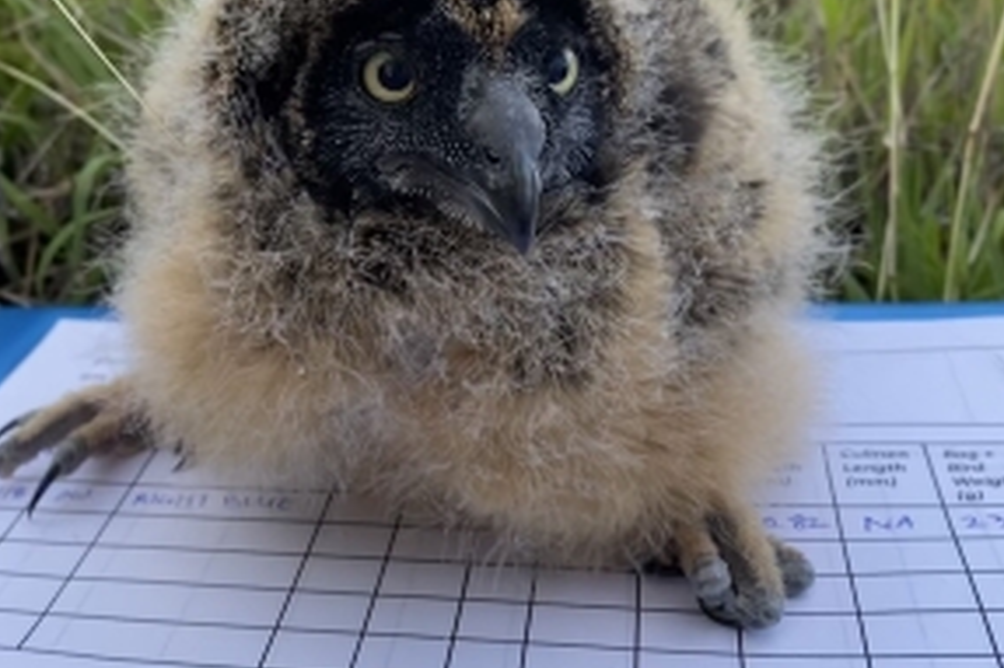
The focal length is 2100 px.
Checking: how far is the surface at (683,225) from my camera right now?
[A] 32.9 cm
[B] 7.7 cm
[C] 15.9 cm
[A] 32.9 cm
For this image, determine the depth of the owl chick @ (470,229).
[A] 54.9 cm
[B] 32.0 cm
[C] 18.6 cm
[D] 94.3 cm
[B] 32.0 cm
how far away is the surface at (582,550) from the camera in this shot
[A] 18.5 cm
[B] 33.1 cm
[B] 33.1 cm
Give me the depth of the surface at (624,512).
[A] 48.9 cm
[B] 21.2 cm
[C] 32.2 cm
[D] 74.2 cm
[C] 32.2 cm
Estimate how far from the lens the surface at (260,180) is.
[A] 32.5 cm
[B] 67.3 cm
[A] 32.5 cm
